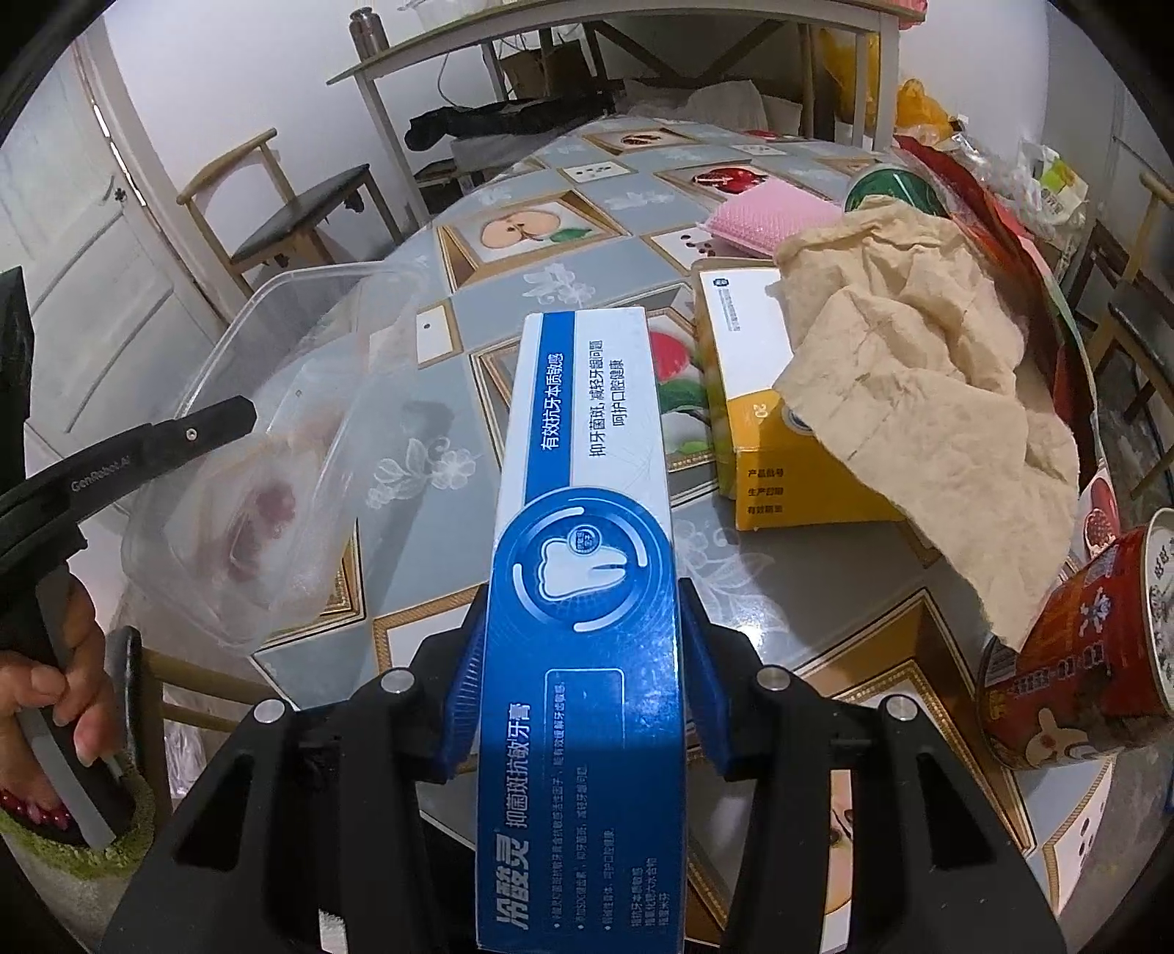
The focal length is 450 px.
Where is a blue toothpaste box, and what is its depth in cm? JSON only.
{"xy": [580, 787], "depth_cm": 7.8}
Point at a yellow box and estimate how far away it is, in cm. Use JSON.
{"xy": [780, 478], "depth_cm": 14.2}
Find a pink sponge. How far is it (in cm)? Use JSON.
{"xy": [756, 220], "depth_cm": 23.5}
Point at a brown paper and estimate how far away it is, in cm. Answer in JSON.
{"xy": [910, 376], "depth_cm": 9.4}
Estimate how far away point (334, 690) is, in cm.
15.1
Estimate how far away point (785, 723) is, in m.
0.064
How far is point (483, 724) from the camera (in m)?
0.088
